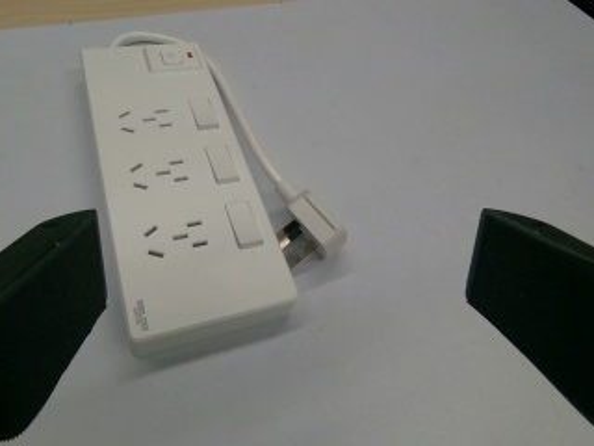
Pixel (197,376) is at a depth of 19.6 centimeters.
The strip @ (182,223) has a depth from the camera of 21.2 centimeters.
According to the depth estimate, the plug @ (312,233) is 22.2 centimeters from the camera.
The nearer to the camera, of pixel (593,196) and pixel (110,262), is pixel (110,262).
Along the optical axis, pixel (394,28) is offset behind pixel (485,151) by 7.3 centimeters.
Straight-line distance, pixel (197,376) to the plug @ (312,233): 9.5 centimeters.
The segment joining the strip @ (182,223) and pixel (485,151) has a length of 25.8 centimeters.
